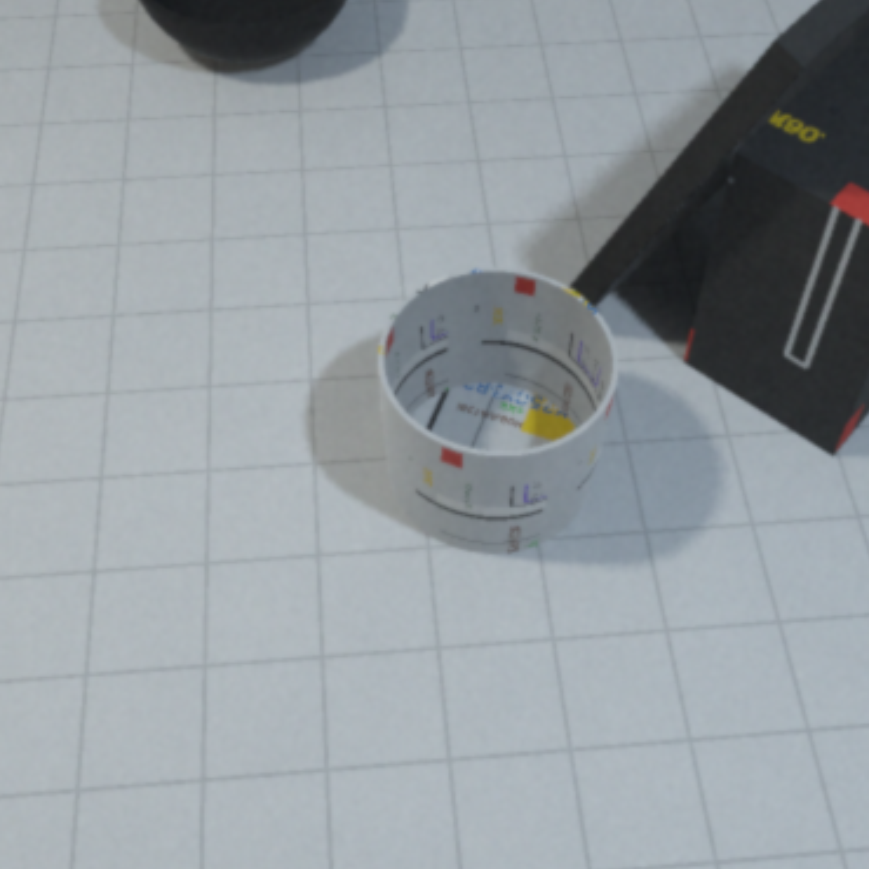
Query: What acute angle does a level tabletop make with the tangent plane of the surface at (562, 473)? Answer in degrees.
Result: 89
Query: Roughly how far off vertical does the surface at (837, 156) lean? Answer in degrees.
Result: 90
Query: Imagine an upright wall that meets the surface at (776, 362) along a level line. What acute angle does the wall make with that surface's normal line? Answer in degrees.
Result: 90
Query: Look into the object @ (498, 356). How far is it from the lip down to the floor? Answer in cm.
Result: 5.2
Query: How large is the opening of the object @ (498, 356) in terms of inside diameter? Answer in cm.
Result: 6.4
